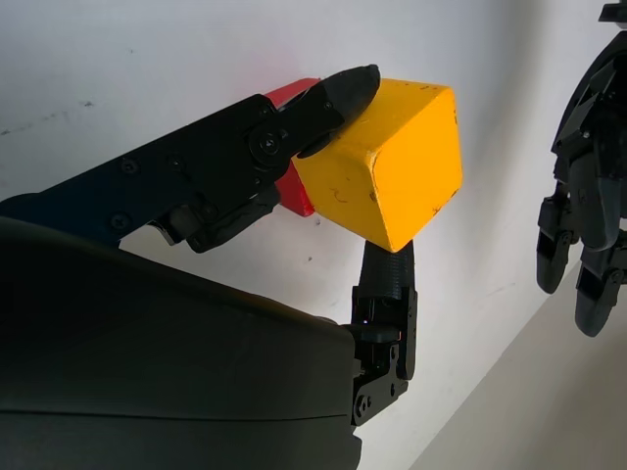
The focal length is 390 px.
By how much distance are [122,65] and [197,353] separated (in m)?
0.139

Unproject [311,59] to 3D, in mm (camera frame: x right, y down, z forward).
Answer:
(-6, -95, 207)

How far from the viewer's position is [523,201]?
0.478 meters

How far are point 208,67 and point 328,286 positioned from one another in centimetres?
17.8

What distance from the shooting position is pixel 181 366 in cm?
6.1

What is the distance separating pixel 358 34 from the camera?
0.220 meters

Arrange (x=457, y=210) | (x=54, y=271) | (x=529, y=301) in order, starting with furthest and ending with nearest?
(x=529, y=301) > (x=457, y=210) > (x=54, y=271)

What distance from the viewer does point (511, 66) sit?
0.333 meters

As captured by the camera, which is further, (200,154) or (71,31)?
(71,31)

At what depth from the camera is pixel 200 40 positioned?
168 mm

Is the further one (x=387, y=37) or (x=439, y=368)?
(x=439, y=368)

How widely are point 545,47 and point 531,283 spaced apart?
0.403 metres

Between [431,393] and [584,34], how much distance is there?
46.7 centimetres

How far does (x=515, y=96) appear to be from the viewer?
35.8 cm

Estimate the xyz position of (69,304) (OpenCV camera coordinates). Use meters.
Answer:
(-0.033, 0.009, 0.050)

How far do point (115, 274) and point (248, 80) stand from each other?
0.158 metres

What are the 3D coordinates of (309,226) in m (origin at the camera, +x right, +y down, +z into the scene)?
(-0.009, -0.006, 0.261)

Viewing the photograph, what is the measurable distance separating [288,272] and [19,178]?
0.158 metres

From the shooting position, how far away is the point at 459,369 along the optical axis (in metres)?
0.577

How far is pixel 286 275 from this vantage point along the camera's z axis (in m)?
0.264

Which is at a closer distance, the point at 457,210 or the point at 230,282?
the point at 230,282

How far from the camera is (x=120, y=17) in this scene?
0.146m

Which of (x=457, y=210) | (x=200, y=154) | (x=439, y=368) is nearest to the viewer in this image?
(x=200, y=154)
